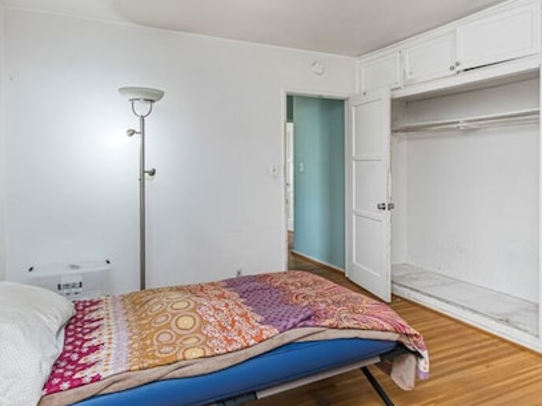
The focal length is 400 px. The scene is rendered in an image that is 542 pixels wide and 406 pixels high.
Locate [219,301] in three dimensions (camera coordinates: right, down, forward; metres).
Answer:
(-0.28, 0.53, 2.17)

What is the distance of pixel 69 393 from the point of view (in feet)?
4.68

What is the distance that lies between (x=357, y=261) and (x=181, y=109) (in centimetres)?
236

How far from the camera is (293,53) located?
394cm

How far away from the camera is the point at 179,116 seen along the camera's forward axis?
352cm

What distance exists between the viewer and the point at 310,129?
5525 mm

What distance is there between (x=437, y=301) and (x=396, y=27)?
7.99 feet

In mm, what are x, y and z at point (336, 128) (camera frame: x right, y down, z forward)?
(834, -948, 4988)

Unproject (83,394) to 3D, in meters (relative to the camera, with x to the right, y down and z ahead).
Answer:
(-0.65, 0.67, 1.44)

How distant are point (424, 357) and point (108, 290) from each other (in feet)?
7.83

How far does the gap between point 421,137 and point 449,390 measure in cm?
292

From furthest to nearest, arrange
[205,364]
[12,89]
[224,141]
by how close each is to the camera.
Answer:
[224,141], [12,89], [205,364]

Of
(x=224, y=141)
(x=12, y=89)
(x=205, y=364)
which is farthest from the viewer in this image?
(x=224, y=141)

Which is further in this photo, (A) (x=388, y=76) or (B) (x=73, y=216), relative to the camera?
(A) (x=388, y=76)

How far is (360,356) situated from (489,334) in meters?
1.73

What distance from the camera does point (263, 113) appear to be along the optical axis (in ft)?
12.6

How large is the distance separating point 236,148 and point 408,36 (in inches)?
74.1

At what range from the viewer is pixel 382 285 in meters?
3.77

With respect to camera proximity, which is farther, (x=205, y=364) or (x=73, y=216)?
(x=73, y=216)

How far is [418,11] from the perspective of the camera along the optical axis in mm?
2989

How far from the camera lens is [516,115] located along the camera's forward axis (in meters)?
3.16

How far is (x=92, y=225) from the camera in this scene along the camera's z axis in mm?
3273

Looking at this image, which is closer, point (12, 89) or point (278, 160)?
point (12, 89)
